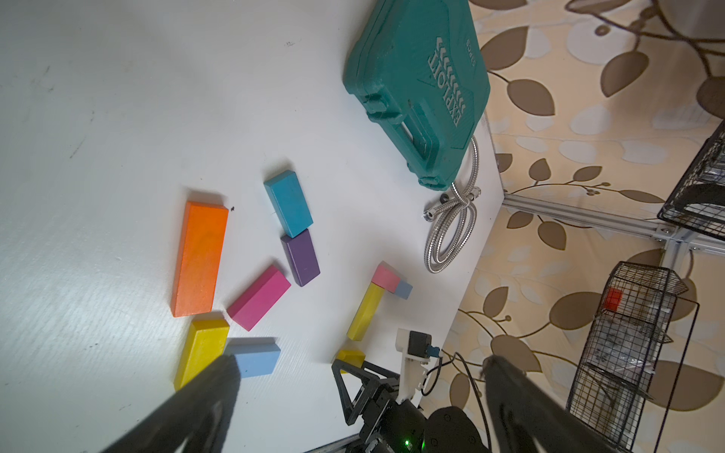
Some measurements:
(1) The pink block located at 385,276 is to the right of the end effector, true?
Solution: yes
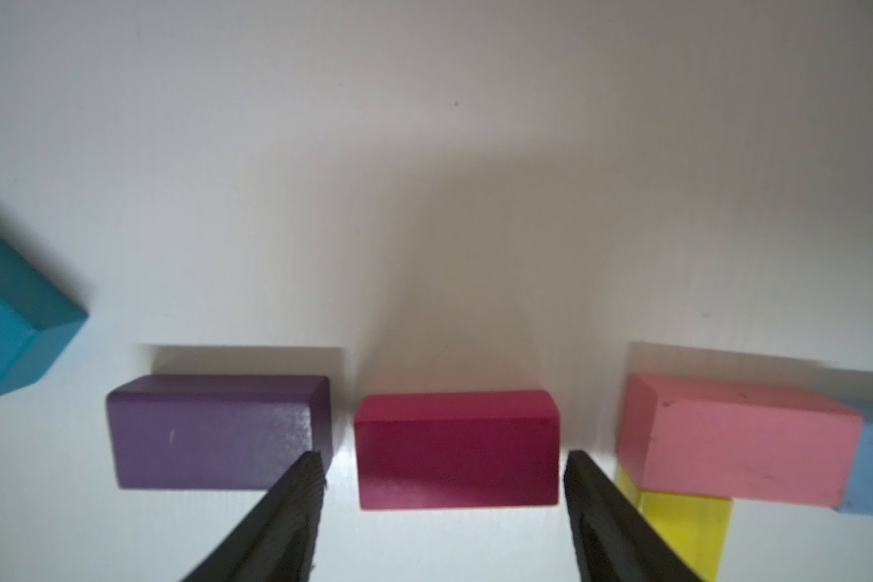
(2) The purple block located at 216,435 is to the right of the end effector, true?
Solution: no
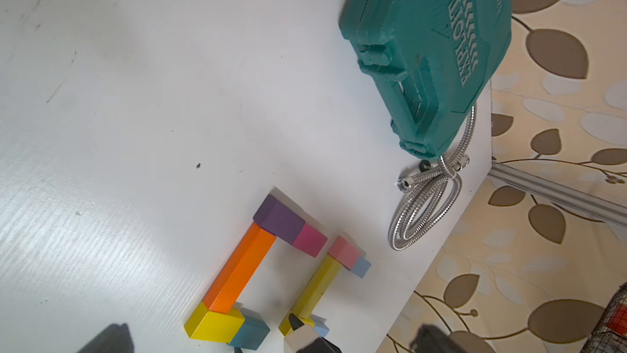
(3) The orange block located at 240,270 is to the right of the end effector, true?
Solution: no
